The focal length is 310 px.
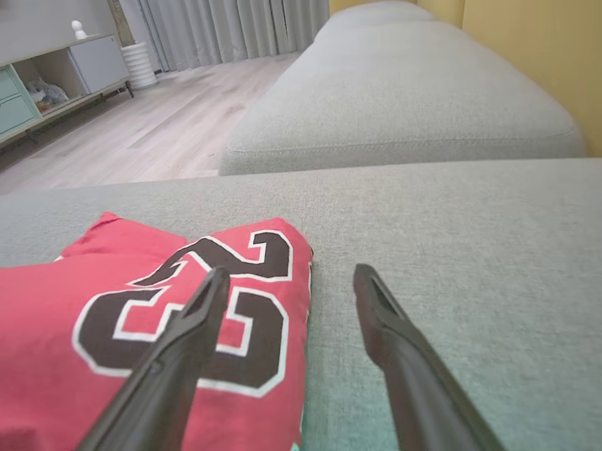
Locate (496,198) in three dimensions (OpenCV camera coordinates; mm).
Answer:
(145, -19, 235)

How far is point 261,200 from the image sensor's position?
275mm

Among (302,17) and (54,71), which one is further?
(302,17)

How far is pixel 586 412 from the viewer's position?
112mm

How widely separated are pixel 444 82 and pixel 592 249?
43.8 centimetres

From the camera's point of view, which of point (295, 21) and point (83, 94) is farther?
point (295, 21)

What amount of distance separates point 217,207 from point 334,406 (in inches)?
7.79

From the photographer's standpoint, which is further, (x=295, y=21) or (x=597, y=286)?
(x=295, y=21)

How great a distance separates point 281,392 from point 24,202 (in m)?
0.451

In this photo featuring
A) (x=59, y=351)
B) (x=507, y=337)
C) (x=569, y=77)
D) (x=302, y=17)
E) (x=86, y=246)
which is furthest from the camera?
(x=302, y=17)

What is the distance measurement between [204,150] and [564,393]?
1.504m

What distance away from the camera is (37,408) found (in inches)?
4.03

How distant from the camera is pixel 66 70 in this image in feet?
7.089

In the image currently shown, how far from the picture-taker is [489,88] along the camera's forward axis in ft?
1.642

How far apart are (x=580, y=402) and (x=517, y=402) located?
24 mm

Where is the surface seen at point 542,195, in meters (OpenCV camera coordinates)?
(0.178, -0.022, 0.234)

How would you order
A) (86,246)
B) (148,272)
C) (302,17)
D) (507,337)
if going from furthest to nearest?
(302,17) → (86,246) → (148,272) → (507,337)

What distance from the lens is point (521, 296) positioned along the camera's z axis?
15.7 centimetres

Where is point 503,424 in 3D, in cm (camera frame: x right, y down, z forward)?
(7.7, 7.6, 11.2)

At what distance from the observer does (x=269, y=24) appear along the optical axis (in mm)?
3210

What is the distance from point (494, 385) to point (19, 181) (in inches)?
81.89

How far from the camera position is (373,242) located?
20.4 centimetres

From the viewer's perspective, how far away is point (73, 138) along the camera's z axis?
1.960 m
